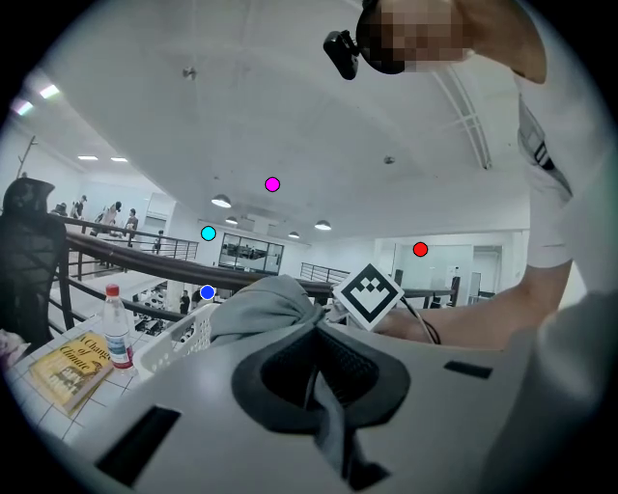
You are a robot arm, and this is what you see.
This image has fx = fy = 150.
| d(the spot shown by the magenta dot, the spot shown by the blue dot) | 6.30 meters |
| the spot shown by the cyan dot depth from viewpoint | 6.29 meters |
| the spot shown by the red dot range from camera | 4.23 meters |
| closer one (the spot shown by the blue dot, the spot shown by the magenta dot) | the spot shown by the magenta dot |
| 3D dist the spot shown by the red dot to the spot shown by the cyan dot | 9.04 meters |
